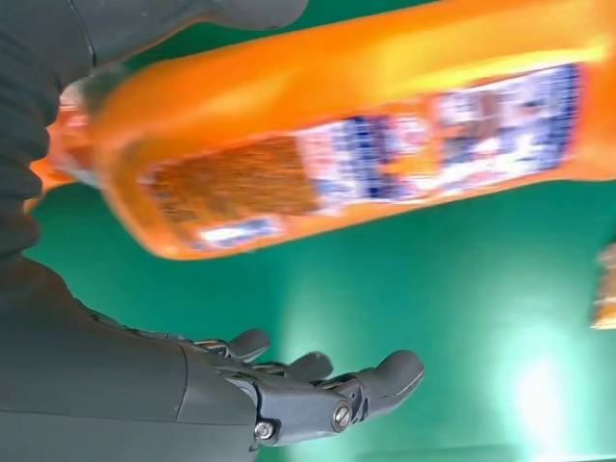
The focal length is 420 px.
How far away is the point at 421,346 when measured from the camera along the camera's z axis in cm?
32.6

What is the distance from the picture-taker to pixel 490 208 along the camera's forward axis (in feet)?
0.809

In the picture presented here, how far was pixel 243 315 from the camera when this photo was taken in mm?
294

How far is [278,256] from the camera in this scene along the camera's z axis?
265 millimetres
